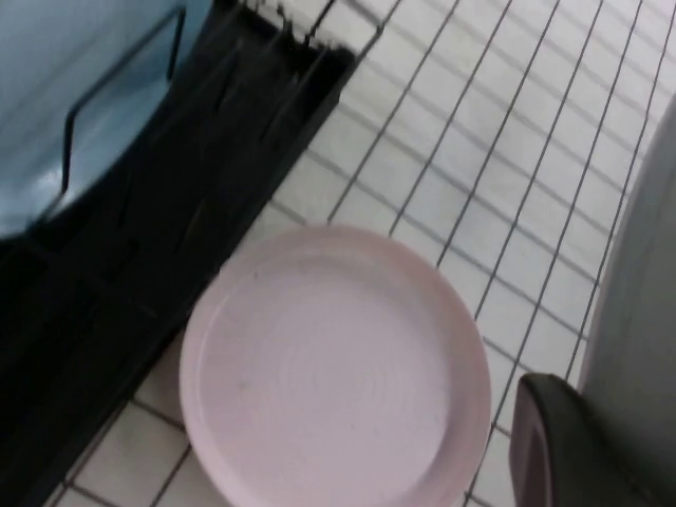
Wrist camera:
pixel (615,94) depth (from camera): 0.607 m
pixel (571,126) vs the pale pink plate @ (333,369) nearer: the pale pink plate @ (333,369)
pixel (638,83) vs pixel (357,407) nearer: pixel (357,407)
